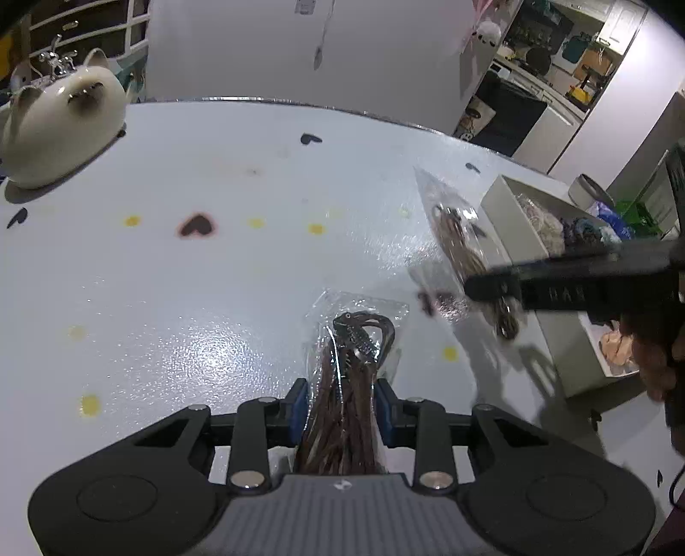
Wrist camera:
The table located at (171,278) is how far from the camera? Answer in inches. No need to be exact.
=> About 8 in.
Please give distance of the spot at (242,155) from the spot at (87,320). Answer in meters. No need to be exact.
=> About 0.23 m.
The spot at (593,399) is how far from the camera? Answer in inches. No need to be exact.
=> About 10 in.
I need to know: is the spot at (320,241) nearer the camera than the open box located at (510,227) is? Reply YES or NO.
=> YES.
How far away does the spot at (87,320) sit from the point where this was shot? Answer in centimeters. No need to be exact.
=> About 17 cm.
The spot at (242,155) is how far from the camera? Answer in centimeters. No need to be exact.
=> About 30 cm.
